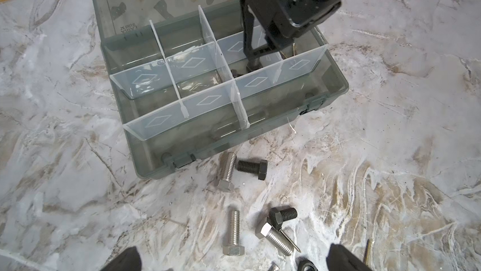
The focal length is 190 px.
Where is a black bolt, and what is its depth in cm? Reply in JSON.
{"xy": [256, 168], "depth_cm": 26.3}
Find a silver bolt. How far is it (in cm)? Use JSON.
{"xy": [273, 269], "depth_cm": 24.2}
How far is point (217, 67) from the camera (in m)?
0.31
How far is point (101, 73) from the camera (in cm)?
30.9
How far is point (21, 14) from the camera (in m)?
0.33
